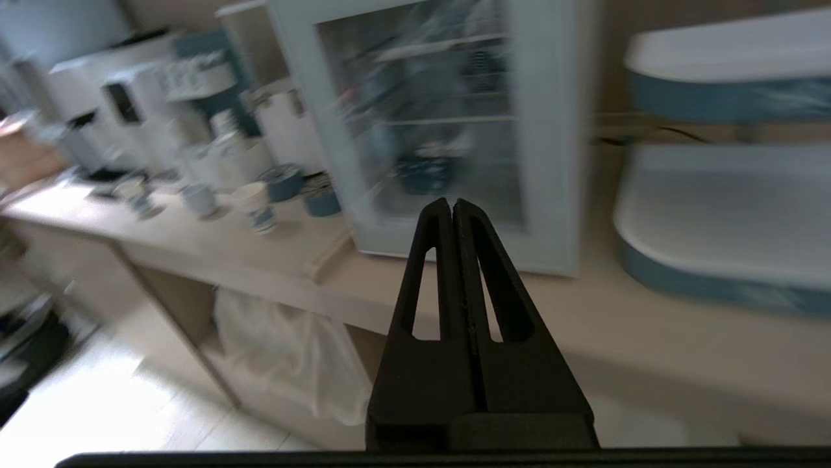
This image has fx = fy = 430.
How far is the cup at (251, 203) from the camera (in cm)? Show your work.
True size: about 11.1 cm
Edge pixels: (247, 185), (260, 234)
Size in pixels = sqrt((260 - 247)^2 + (234 - 185)^2) = 51 px
Depth = focal length * true size / size in pixels = 430 * 11.1 / 51 = 93.6 cm
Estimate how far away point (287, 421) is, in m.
1.501
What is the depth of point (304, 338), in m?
1.153
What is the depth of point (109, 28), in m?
1.608
